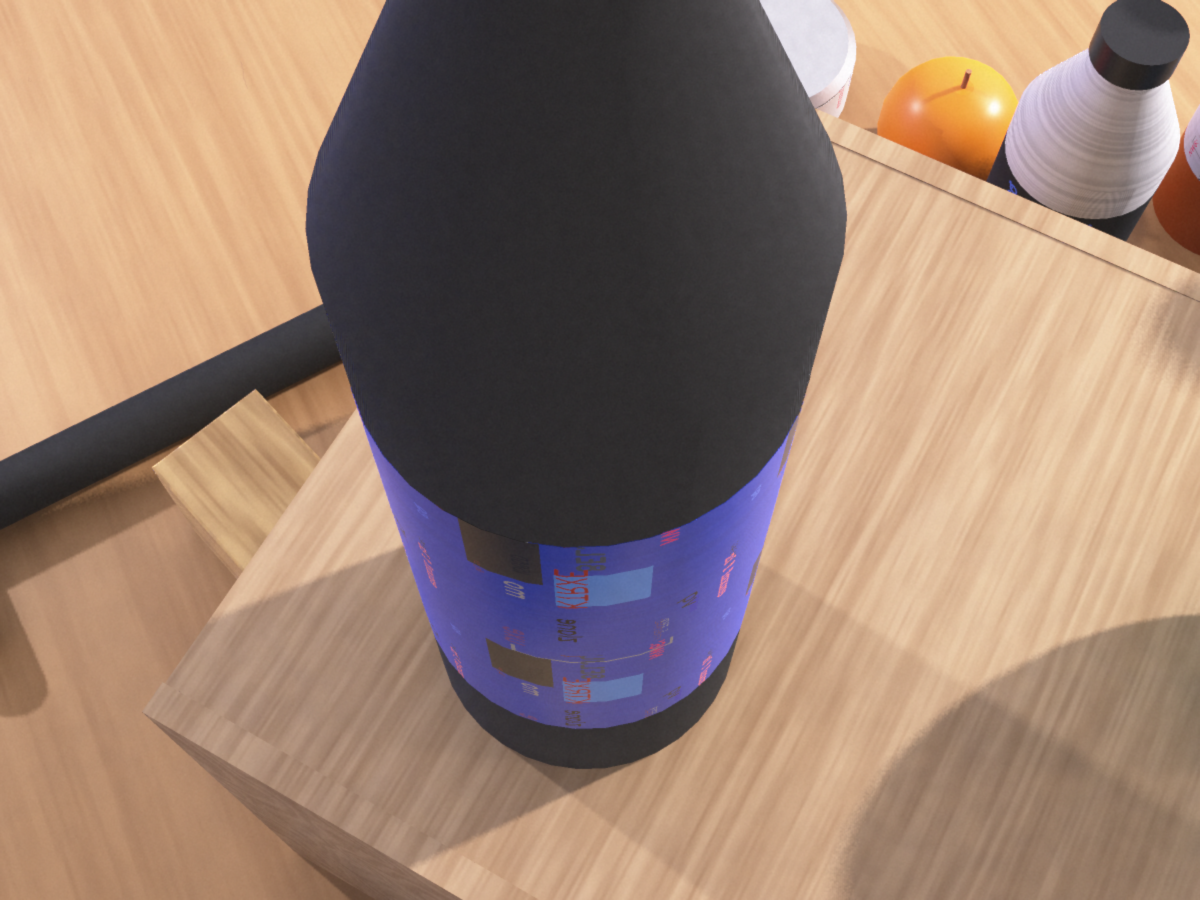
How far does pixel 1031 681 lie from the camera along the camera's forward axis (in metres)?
0.367

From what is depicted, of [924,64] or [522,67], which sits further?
[924,64]

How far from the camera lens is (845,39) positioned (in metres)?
0.663

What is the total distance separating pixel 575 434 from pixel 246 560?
0.364 meters

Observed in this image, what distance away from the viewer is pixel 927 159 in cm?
43.4

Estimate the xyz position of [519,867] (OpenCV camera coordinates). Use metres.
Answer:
(-0.019, 0.099, 0.348)

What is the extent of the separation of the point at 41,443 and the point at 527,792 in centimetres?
32.5

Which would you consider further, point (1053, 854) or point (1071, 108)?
point (1071, 108)

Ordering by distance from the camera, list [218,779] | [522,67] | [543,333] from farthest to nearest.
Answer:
[218,779]
[543,333]
[522,67]

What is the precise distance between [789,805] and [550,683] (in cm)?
9.3

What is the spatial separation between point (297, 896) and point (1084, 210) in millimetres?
385

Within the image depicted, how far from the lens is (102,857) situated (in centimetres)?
54.4

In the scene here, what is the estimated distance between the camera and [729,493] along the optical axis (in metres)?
0.223

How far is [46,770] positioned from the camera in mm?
558

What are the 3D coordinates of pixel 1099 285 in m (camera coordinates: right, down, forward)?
(0.142, -0.047, 0.416)

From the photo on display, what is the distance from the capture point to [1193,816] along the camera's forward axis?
1.158ft

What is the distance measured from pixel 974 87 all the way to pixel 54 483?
416 mm

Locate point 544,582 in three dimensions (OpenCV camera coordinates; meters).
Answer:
(-0.009, 0.022, 0.237)

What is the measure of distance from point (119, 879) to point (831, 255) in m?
0.443

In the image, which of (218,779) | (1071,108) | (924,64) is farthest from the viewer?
(924,64)

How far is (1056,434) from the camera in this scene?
15.60 inches

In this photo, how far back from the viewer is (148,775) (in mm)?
557
